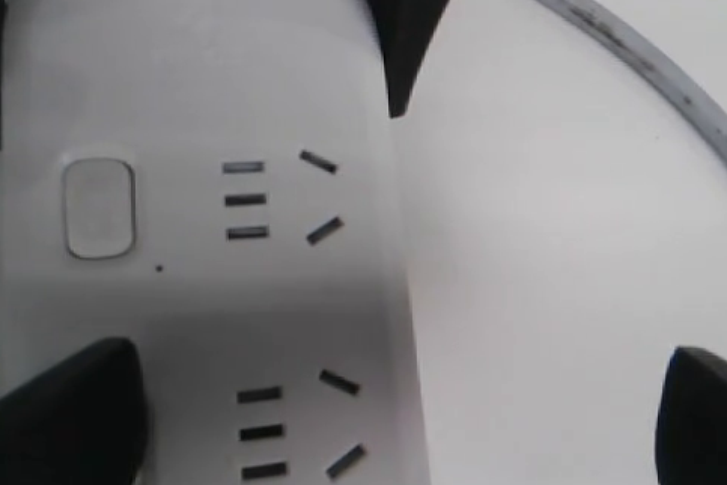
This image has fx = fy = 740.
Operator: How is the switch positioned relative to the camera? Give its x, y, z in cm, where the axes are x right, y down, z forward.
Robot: (-4.7, -0.7, 12.0)
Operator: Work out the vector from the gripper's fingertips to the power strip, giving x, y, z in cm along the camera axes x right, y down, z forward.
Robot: (-3.3, -4.1, 0.4)
